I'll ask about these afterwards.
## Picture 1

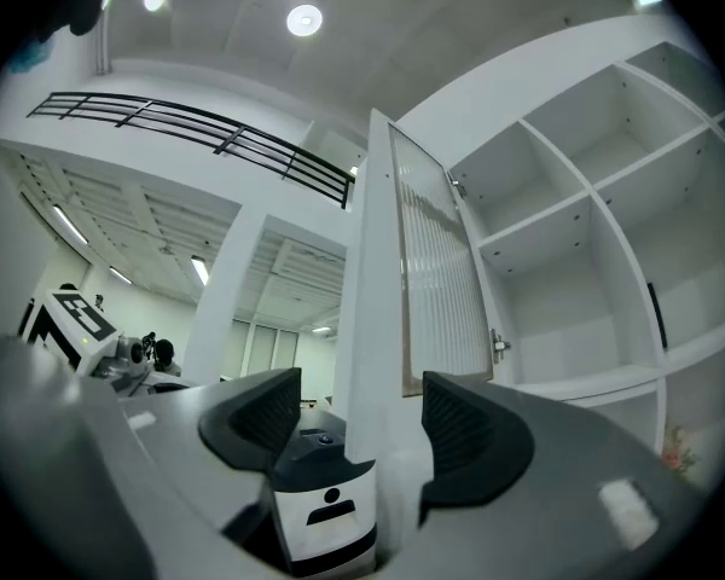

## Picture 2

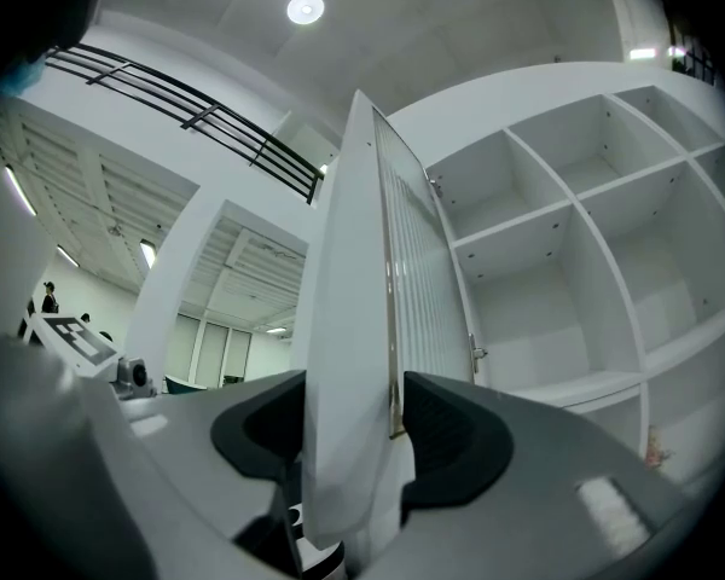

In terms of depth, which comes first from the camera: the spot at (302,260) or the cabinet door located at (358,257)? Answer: The cabinet door located at (358,257)
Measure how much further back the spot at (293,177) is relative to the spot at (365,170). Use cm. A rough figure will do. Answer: 167 cm
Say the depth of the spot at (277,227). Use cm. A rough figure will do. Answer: 132 cm
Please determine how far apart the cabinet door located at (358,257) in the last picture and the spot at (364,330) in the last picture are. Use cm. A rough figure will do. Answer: 4 cm
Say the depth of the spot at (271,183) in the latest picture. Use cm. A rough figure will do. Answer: 130 cm
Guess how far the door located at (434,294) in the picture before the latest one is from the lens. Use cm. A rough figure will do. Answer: 22 cm
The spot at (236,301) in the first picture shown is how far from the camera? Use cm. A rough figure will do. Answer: 103 cm
